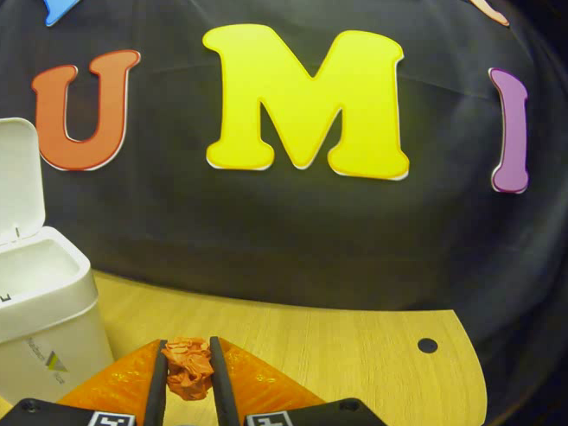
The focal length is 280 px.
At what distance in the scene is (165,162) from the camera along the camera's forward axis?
508 millimetres

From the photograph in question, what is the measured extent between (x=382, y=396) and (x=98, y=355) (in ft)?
1.57

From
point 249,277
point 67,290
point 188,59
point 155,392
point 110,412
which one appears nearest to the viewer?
point 110,412

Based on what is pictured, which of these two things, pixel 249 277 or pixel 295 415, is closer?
pixel 295 415

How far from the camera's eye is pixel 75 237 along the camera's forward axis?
575 millimetres

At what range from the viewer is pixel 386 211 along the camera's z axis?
1.700 feet

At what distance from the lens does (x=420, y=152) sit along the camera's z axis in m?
0.48

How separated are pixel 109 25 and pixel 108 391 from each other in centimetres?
75.6

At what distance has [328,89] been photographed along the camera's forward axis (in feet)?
1.51

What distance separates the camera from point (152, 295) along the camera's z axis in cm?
59.2

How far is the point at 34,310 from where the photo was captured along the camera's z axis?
0.16 metres

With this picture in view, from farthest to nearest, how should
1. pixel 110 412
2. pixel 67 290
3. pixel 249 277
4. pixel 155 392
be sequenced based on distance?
pixel 249 277 > pixel 67 290 > pixel 155 392 > pixel 110 412

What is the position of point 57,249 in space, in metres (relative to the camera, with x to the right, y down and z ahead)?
(-0.313, 0.059, 0.290)

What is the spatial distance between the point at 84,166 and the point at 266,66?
483 millimetres

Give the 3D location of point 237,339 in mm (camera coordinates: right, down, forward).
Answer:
(-78, 289, 503)

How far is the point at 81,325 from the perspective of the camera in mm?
218

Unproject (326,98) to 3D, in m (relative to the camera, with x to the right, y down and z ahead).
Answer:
(0.091, -0.229, 0.465)

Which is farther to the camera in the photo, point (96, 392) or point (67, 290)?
point (67, 290)

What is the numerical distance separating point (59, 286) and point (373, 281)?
0.58 m

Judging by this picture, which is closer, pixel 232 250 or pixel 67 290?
pixel 67 290

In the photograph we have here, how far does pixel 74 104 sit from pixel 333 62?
1.921 ft

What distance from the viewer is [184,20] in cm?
42.1

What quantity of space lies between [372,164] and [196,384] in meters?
0.48
